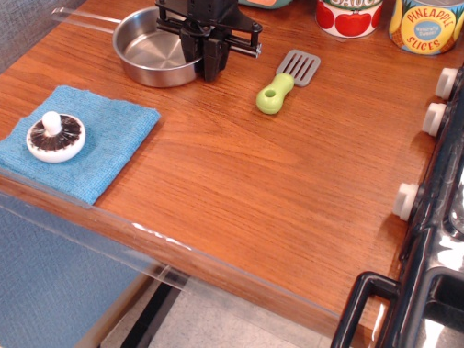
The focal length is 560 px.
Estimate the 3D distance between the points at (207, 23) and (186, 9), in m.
0.028
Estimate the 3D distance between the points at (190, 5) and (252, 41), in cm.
6.1
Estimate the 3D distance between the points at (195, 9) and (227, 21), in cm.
2.9
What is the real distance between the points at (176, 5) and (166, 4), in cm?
1.0
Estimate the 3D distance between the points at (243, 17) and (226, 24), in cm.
1.8
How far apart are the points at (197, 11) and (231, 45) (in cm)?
4.2
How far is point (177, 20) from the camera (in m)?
0.511
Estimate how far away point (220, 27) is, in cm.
47.7
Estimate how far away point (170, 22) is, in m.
0.509
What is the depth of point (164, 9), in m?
0.505
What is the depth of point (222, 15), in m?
0.484
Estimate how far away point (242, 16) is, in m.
0.486
